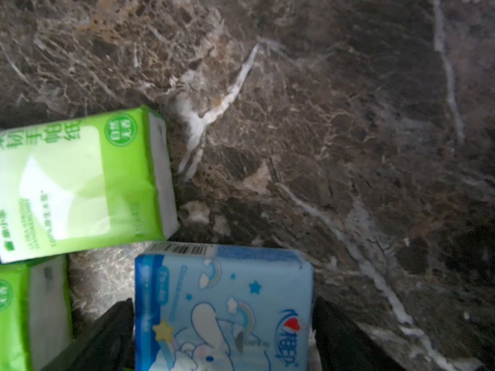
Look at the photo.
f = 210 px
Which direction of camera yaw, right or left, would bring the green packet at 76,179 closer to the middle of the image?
left
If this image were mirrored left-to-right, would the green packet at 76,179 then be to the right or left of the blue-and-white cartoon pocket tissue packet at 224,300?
right
